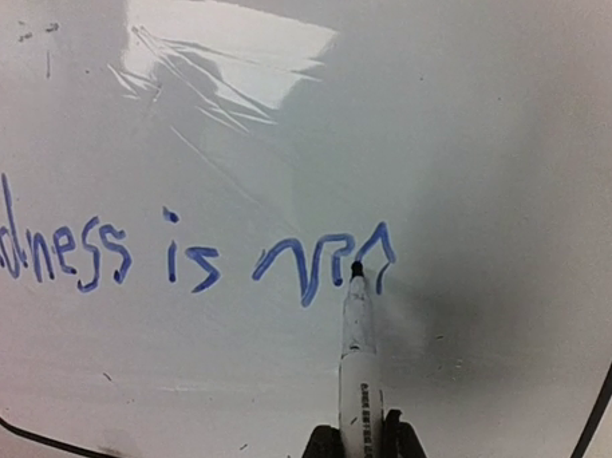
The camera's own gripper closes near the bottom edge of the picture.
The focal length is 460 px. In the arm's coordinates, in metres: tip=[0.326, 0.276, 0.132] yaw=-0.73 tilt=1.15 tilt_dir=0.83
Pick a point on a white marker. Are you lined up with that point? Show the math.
White marker: at (362, 415)
Where the gripper would land if lowered vertically: (369, 445)
Offset right in the image ≈ -0.002 m
Offset up in the image ≈ 0.005 m
Image right, in the arm's axes = (cos(yaw), sin(yaw)) = (cos(-0.73), sin(-0.73)) = (0.745, -0.667)
Image up, in the arm's axes = (-sin(yaw), cos(yaw)) = (0.667, 0.745)
Move = offset right * image right + offset up * image up = -0.002 * (0.745, -0.667) + 0.005 * (0.667, 0.745) = (0.002, 0.005) m
Goal = tip + move = (0.326, 0.276) + (0.002, 0.005) = (0.328, 0.281) m
Length of the move = sqrt(0.002^2 + 0.005^2) = 0.005 m
Lined up (within 0.02 m)? 0.005 < 0.02, so yes
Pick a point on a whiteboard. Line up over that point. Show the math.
Whiteboard: at (180, 138)
Where the gripper would land if lowered vertically: (369, 445)
Offset right in the image ≈ -0.051 m
Offset up in the image ≈ 0.072 m
Image right, in the arm's axes = (cos(yaw), sin(yaw)) = (cos(-0.73), sin(-0.73)) = (0.745, -0.667)
Image up, in the arm's axes = (-sin(yaw), cos(yaw)) = (0.667, 0.745)
Move = offset right * image right + offset up * image up = -0.051 * (0.745, -0.667) + 0.072 * (0.667, 0.745) = (0.010, 0.088) m
Goal = tip + move = (0.326, 0.276) + (0.010, 0.088) = (0.336, 0.364) m
Length of the move = sqrt(0.010^2 + 0.088^2) = 0.089 m
Lined up before the move (within 0.02 m)? 0.089 >= 0.02, so no
